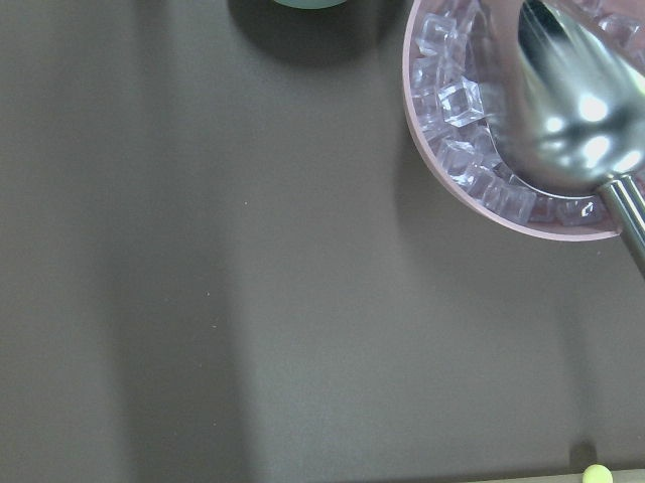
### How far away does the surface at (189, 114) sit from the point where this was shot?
35.8 cm

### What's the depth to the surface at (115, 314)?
35.7 cm

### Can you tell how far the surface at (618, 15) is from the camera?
31.8 cm

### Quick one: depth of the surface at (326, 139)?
36.1 cm

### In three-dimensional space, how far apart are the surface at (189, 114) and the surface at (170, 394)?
21.7 cm

